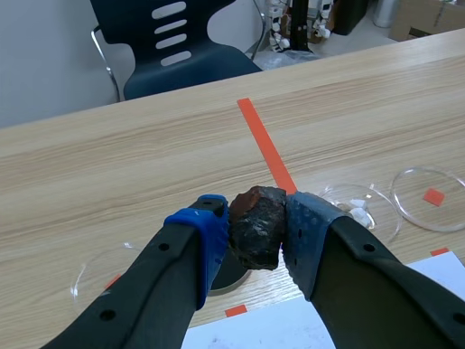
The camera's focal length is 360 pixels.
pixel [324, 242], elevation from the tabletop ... 0.221 metres
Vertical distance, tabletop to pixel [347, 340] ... 0.211 metres
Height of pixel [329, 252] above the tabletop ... 0.221 metres
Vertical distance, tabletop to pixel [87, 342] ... 0.252 metres
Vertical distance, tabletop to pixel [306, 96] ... 0.000 metres
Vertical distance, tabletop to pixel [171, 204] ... 0.000 metres
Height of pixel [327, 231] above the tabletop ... 0.226 metres
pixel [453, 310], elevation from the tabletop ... 0.245 metres
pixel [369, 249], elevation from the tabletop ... 0.230 metres
